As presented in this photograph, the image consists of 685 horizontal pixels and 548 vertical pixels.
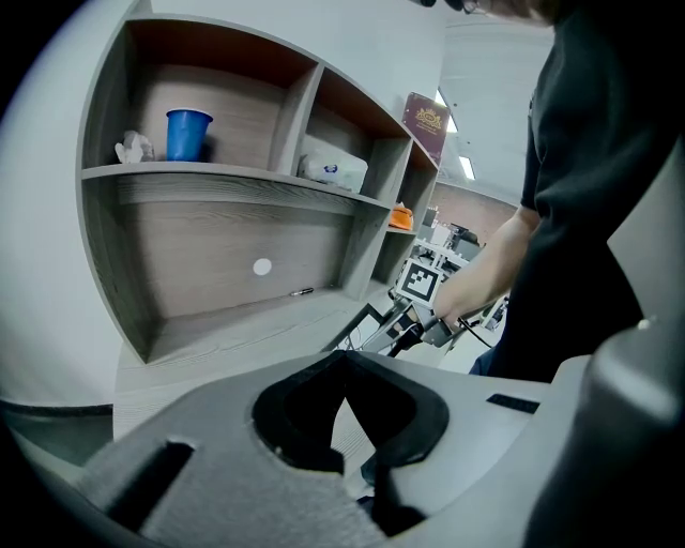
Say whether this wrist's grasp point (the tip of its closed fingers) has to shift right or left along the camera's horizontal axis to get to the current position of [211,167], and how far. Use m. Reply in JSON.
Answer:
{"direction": "left", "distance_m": 0.177}

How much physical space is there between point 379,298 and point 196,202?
0.65m

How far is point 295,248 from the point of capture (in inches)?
18.21

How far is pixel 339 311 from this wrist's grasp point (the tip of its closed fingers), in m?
0.41

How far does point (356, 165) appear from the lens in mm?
326

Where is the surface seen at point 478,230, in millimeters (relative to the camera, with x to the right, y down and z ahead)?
(3518, -1069, 3315)

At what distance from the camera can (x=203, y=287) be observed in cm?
33.0

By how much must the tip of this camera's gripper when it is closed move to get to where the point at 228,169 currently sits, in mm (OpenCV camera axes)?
(-160, -193, 60)

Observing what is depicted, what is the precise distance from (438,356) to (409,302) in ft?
1.00

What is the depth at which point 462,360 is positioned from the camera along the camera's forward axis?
4.359 feet

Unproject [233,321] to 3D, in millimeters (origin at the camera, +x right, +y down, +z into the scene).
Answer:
(-277, 128, 365)

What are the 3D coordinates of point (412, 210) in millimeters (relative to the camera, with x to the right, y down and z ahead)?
(306, -266, 632)

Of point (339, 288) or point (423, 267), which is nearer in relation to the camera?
point (423, 267)

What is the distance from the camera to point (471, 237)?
2419 millimetres

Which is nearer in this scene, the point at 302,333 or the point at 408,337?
the point at 408,337

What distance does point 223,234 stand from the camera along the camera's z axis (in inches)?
12.37

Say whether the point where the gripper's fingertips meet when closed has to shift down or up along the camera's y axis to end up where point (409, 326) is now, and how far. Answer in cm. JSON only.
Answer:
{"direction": "down", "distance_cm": 4.4}

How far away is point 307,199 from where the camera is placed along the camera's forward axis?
1.287 ft

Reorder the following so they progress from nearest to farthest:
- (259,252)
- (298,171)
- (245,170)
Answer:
(245,170) < (298,171) < (259,252)

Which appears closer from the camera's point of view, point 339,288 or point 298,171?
point 298,171

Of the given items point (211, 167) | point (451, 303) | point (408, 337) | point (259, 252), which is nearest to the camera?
point (211, 167)

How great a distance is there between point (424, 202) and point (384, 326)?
1.832 feet

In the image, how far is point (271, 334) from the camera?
0.37m

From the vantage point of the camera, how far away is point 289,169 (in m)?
0.23

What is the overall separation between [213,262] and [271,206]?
0.638ft

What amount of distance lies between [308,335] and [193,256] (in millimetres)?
337

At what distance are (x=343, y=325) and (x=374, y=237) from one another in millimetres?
293
